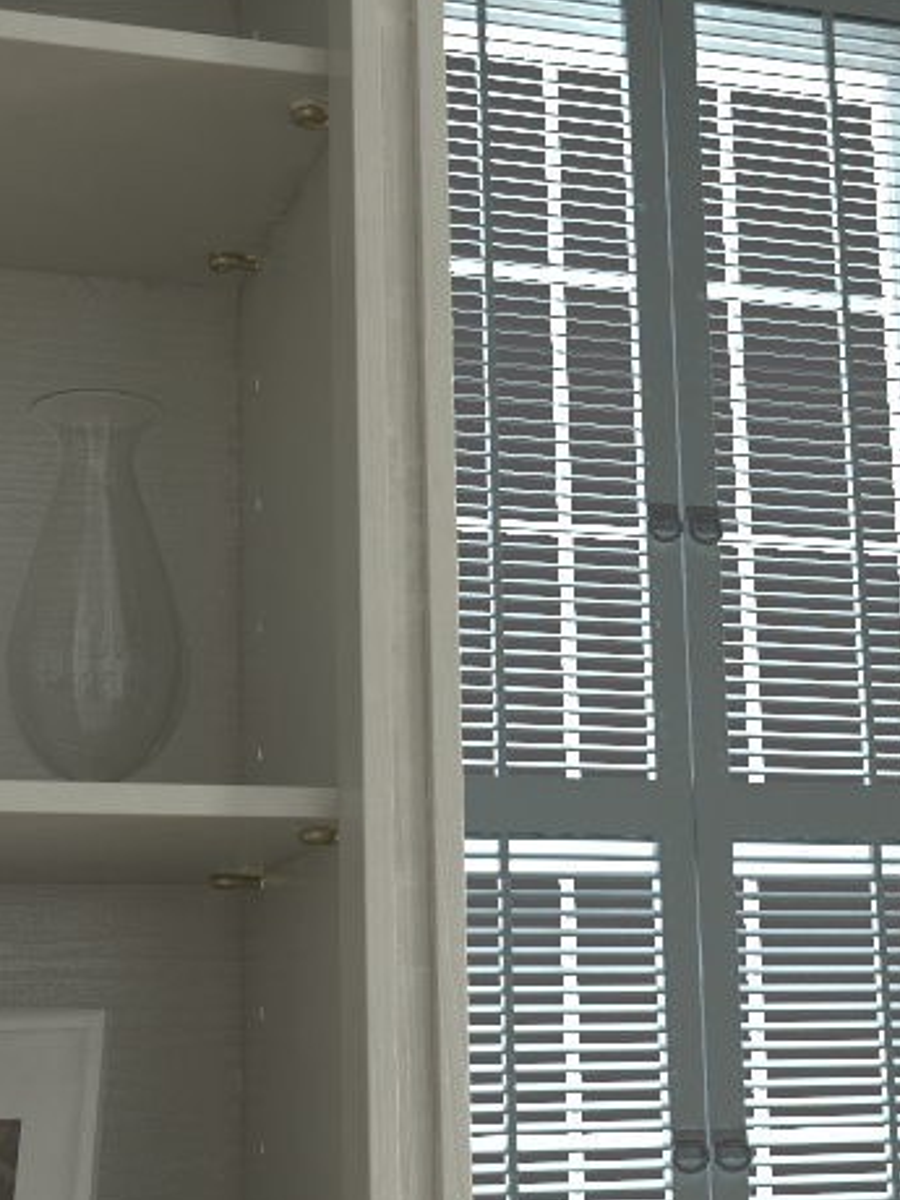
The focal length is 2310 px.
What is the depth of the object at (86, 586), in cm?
135.3
